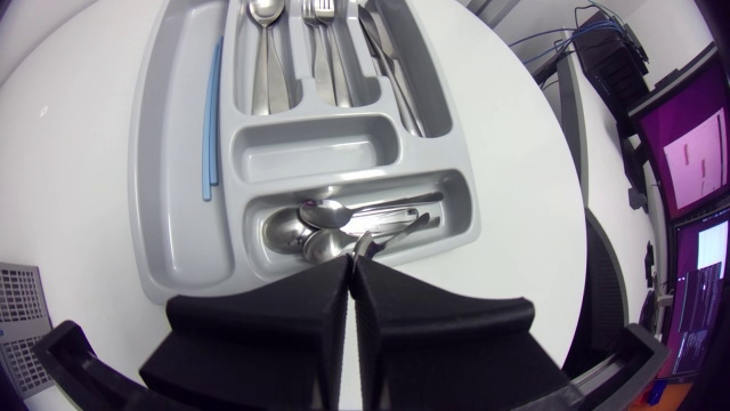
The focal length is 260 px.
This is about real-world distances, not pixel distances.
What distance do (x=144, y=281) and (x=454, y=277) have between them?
271mm

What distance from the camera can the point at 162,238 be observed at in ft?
0.552

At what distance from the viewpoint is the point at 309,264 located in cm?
20.0

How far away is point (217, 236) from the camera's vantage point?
0.616ft

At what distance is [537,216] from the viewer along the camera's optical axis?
28.2cm

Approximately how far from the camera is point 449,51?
312 mm

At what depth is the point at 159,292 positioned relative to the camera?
0.455ft

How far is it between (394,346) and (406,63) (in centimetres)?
28.6

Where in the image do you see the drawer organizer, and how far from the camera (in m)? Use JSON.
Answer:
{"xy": [161, 230], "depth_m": 0.170}

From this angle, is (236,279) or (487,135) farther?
(487,135)

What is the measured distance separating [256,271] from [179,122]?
15.9 centimetres

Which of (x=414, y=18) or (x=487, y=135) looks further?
(x=487, y=135)

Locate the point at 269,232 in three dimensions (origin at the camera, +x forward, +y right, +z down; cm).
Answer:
(19.2, -6.6, 3.1)

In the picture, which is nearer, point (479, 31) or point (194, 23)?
point (194, 23)

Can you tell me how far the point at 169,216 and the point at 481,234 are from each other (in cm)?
30.3

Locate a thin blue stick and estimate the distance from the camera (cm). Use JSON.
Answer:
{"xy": [213, 114], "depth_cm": 20.5}

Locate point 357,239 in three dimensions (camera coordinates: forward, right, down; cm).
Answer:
(20.5, 0.2, 3.7)

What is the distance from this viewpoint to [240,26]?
209 mm

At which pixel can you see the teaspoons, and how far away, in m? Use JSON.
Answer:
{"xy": [325, 217], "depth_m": 0.197}

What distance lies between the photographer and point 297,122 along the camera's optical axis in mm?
184
